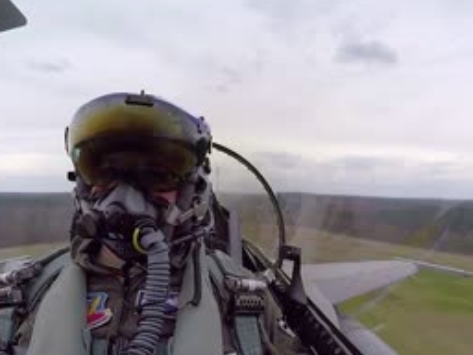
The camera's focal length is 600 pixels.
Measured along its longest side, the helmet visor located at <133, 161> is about 241 mm.
